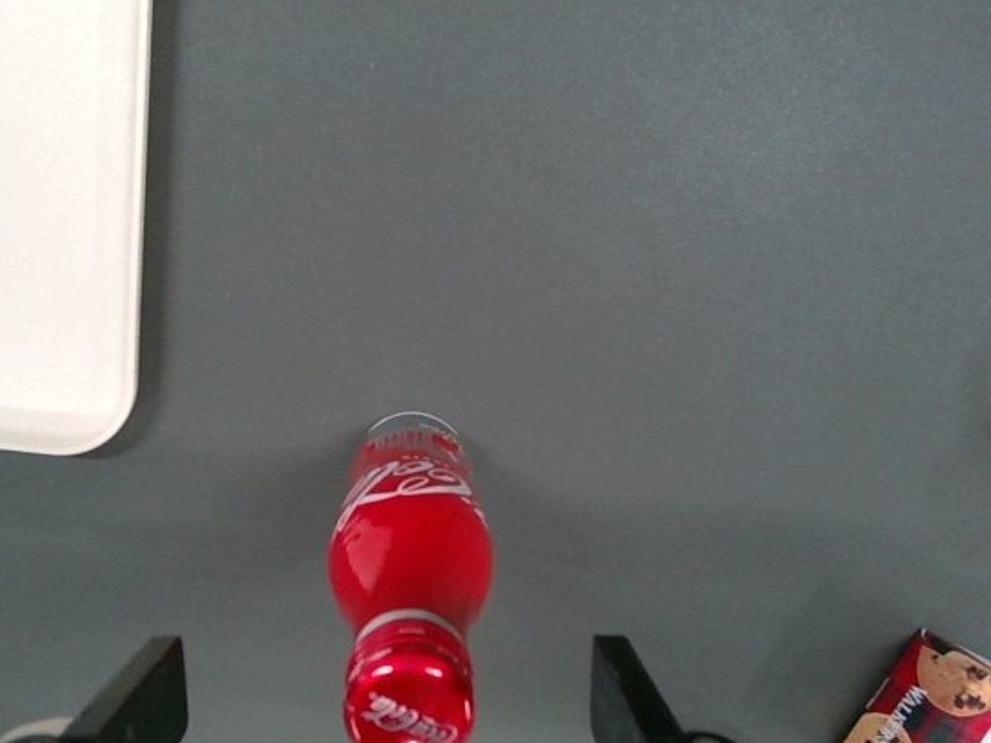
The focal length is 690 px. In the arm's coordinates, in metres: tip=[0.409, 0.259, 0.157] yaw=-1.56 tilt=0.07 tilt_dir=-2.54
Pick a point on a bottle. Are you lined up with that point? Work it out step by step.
Bottle: at (410, 553)
Going straight down, the gripper lands at: (381, 649)
Error right in the picture ≈ 0.007 m
Error up in the picture ≈ 0.009 m
Picture right, in the arm's axes = (cos(yaw), sin(yaw)) = (cos(-1.56), sin(-1.56)) = (0.011, -1.000)
Picture up, in the arm's axes = (-sin(yaw), cos(yaw)) = (1.000, 0.011)
Move = error right * picture right + error up * picture up = 0.007 * (0.011, -1.000) + 0.009 * (1.000, 0.011) = (0.009, -0.007) m
Target = tip + move = (0.409, 0.259) + (0.009, -0.007) = (0.418, 0.252) m
Distance to move = sqrt(0.009^2 + (-0.007)^2) = 0.011 m
Lined up (within 0.02 m)? 0.011 < 0.02, so yes
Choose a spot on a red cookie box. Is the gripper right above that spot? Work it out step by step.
Red cookie box: at (925, 720)
Going straight down, the gripper lands at: (381, 649)
Error right in the picture ≈ 0.251 m
Error up in the picture ≈ -0.131 m
Picture right, in the arm's axes = (cos(yaw), sin(yaw)) = (cos(-1.56), sin(-1.56)) = (0.011, -1.000)
Picture up, in the arm's axes = (-sin(yaw), cos(yaw)) = (1.000, 0.011)
Move = error right * picture right + error up * picture up = 0.251 * (0.011, -1.000) + (-0.131) * (1.000, 0.011) = (-0.128, -0.252) m
Target = tip + move = (0.409, 0.259) + (-0.128, -0.252) = (0.281, 0.007) m
Distance to move = sqrt((-0.128)^2 + (-0.252)^2) = 0.283 m
Lined up (within 0.02 m)? 0.283 >= 0.02, so no
